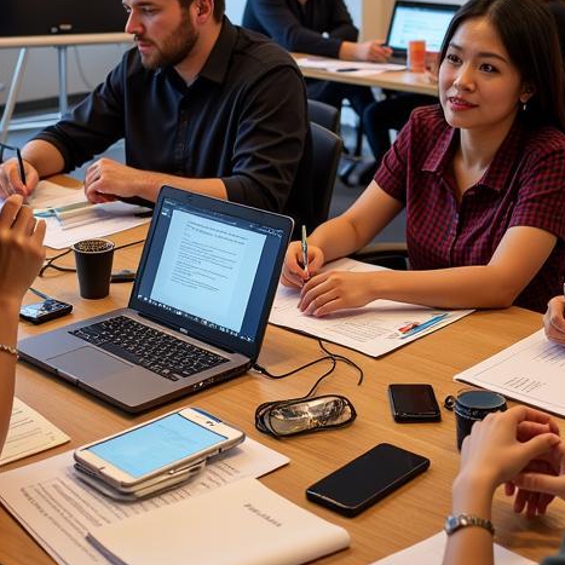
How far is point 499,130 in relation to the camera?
2179mm

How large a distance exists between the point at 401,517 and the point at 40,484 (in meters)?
0.45

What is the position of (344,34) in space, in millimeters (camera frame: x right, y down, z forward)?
(329, -1322, 5763)

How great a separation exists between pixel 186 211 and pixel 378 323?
386mm

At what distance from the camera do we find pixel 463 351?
1.80 m

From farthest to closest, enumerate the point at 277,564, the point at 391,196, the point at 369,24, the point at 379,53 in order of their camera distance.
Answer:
the point at 369,24 → the point at 379,53 → the point at 391,196 → the point at 277,564

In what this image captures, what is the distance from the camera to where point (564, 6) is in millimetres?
4102

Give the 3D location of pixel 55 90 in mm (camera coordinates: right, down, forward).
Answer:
(-1593, -1347, 7619)

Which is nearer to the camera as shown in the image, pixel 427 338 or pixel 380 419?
pixel 380 419

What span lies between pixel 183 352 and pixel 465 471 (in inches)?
25.8

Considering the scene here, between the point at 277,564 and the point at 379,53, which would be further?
the point at 379,53

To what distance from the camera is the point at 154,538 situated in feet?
4.16

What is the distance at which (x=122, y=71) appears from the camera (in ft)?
9.41

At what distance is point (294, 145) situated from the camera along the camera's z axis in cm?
264

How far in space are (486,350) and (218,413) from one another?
18.9 inches

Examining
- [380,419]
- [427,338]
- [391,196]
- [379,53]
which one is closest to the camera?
[380,419]

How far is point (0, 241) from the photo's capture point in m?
1.47

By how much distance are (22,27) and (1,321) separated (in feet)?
15.5

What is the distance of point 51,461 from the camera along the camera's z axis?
4.81ft

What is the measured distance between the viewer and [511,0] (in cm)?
213

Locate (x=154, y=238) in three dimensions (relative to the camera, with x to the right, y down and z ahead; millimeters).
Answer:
(-224, -77, 1926)

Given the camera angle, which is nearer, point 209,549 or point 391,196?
point 209,549

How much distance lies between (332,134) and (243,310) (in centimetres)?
113
